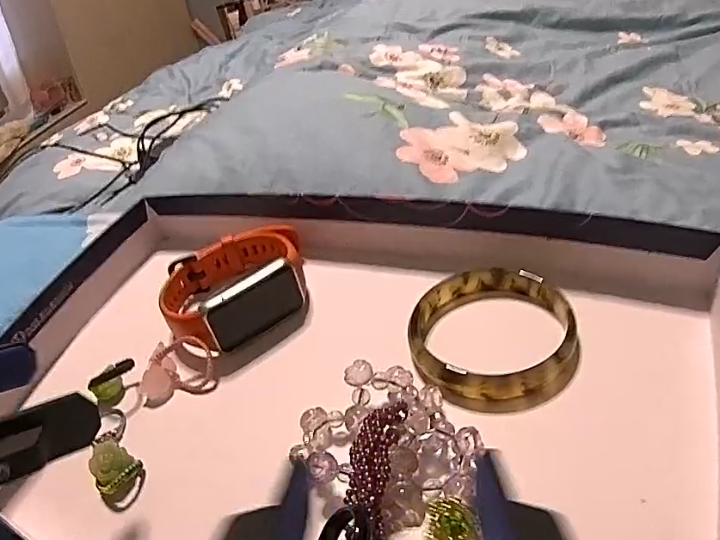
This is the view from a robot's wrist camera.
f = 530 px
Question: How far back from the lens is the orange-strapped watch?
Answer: Approximately 20.0 centimeters

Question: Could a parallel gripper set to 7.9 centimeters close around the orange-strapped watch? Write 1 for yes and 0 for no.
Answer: 1

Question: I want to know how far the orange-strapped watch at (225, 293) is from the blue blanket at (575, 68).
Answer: Approximately 74.5 centimeters

